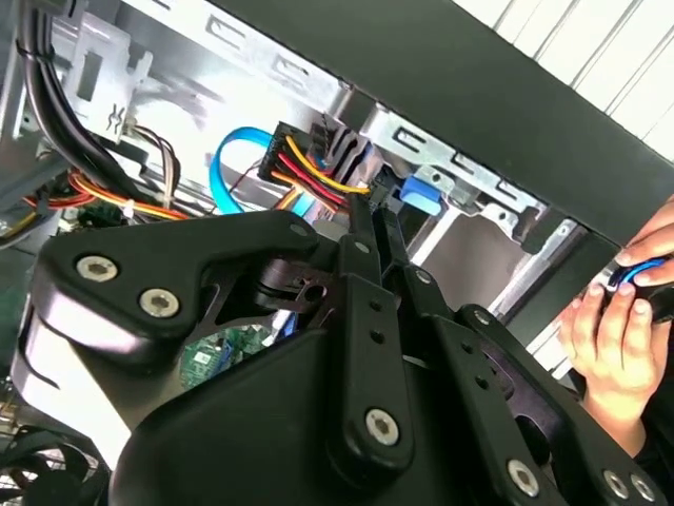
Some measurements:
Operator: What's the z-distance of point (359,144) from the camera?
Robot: 21.5 centimeters
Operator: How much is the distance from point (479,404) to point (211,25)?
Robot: 12.4 centimeters
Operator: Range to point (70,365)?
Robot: 6.8 centimeters
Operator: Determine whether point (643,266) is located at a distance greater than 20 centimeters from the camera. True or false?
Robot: true
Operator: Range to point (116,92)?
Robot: 22.9 centimeters
